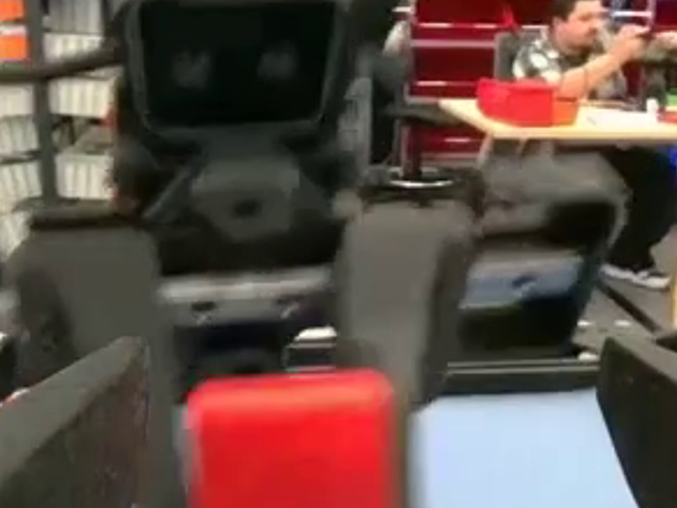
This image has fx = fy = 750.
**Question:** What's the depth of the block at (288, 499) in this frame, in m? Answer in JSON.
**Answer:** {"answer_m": 0.108}

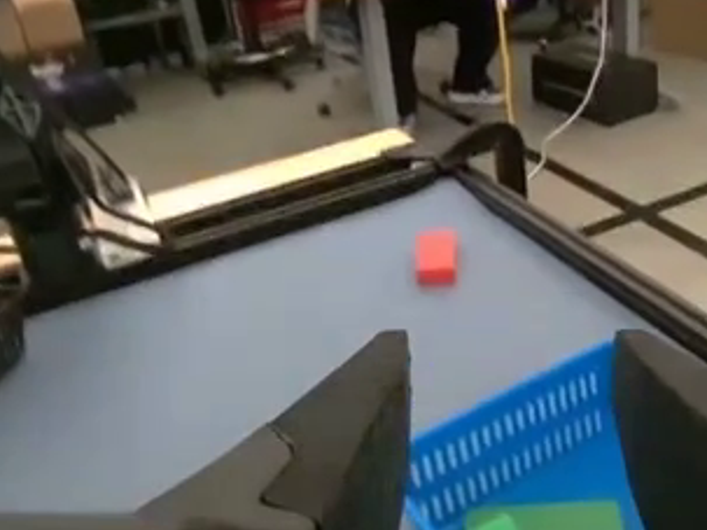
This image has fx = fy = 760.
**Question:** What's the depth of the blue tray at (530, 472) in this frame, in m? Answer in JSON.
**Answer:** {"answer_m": 0.396}

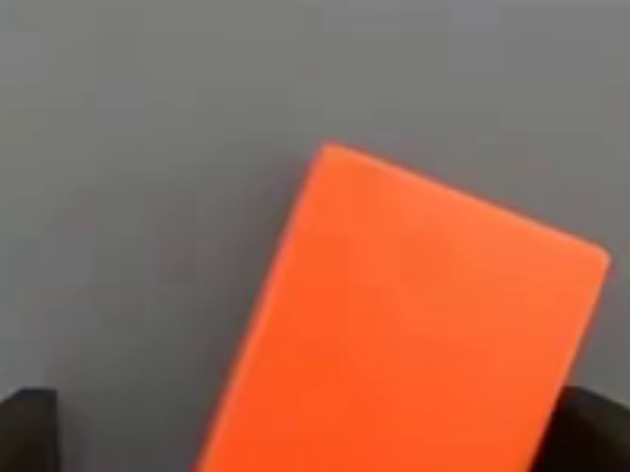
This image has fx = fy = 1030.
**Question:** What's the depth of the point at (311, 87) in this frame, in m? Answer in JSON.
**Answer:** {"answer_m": 0.107}

